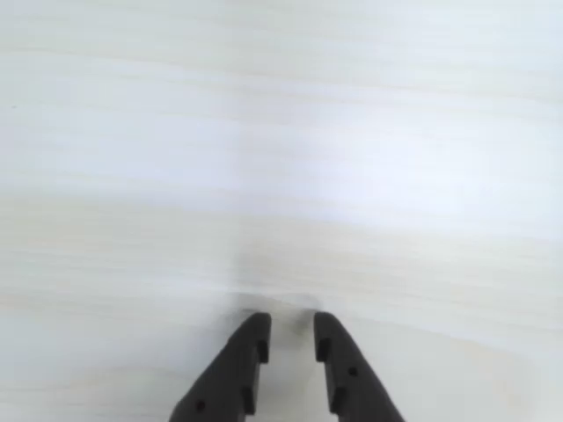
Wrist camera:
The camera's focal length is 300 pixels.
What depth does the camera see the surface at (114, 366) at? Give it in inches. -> 5.3
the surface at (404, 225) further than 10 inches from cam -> no
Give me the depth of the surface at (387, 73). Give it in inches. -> 5.1
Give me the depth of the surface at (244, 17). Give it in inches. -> 5.1
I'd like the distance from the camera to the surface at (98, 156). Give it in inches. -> 5.2
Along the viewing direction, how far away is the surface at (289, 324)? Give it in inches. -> 5.2
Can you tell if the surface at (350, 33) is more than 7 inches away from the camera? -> no
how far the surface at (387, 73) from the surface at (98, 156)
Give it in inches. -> 5.0
